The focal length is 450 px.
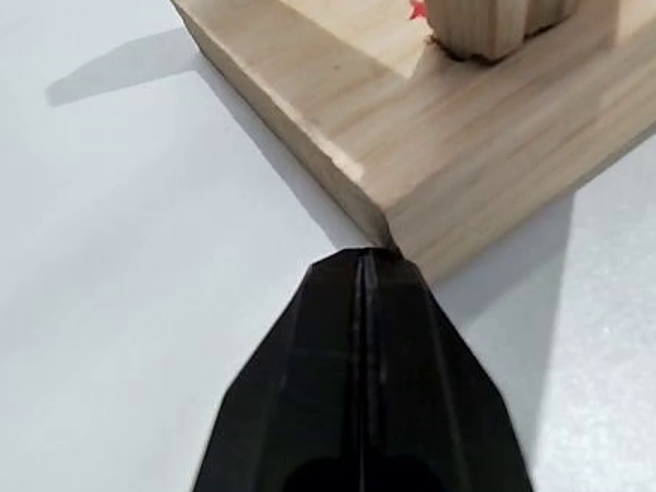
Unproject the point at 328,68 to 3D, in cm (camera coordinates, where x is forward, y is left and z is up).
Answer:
(11.5, 0.0, 4.5)

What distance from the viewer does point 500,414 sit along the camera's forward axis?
0.186ft

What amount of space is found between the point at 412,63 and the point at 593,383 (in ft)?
0.249

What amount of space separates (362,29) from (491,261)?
70 mm

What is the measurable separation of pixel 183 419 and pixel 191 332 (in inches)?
0.81

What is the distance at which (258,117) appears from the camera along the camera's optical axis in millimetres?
157

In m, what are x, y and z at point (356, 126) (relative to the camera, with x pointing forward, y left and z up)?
(0.096, -0.006, 0.025)

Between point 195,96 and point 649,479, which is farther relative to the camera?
point 195,96

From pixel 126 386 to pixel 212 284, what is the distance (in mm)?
30

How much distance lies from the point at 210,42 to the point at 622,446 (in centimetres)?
15.8

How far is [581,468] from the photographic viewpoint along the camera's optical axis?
0.070 meters

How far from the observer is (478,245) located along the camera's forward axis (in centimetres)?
9.6

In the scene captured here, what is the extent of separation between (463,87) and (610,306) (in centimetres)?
5.2

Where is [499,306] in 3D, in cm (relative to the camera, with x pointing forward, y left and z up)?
(9.0, -3.5, -1.2)

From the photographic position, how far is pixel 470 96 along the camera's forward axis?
0.293 feet

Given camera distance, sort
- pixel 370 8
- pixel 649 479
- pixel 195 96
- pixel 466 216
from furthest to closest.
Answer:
pixel 195 96 > pixel 370 8 > pixel 466 216 > pixel 649 479

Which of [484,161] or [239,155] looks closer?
[484,161]

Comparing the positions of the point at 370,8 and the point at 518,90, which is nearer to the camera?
the point at 518,90

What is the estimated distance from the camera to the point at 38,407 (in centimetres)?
11.2

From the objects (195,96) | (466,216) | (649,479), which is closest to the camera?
(649,479)

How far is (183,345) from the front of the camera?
0.360 ft

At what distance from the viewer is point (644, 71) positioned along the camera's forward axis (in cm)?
9.0

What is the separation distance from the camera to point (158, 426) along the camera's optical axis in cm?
10.0
